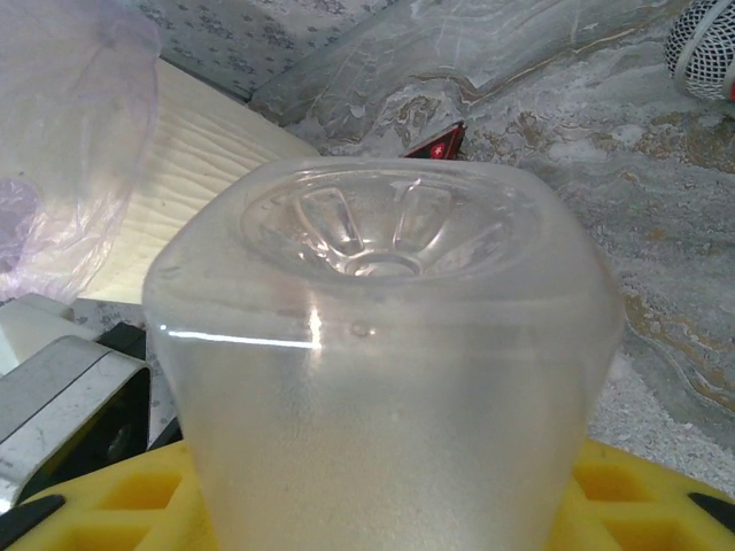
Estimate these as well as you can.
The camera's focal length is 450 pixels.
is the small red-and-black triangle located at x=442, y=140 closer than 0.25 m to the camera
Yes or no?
no
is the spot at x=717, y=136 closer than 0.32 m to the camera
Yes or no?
yes
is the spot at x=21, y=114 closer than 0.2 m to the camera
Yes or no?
no
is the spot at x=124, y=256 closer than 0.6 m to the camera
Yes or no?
yes
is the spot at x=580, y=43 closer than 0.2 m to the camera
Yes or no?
no
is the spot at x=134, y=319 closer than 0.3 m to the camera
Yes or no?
no
